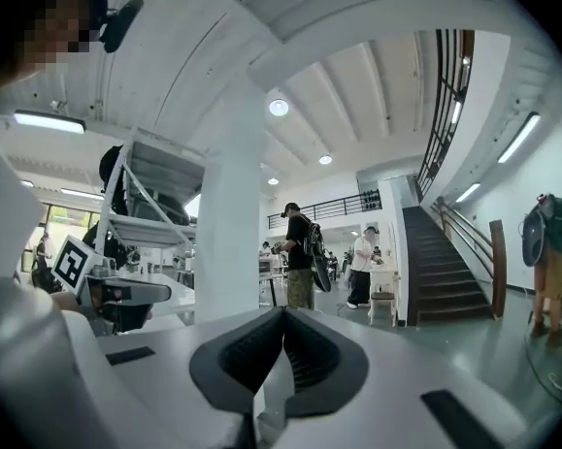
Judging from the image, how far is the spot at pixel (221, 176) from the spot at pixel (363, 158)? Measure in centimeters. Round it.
approx 753 centimeters
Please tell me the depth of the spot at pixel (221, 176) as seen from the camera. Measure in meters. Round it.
0.64 meters or so.
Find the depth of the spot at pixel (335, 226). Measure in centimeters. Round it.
About 655 centimeters from the camera.
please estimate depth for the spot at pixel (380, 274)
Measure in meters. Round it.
Around 2.05 meters.
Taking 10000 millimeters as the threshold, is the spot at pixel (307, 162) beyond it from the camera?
no
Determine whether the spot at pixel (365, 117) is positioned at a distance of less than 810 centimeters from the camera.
yes
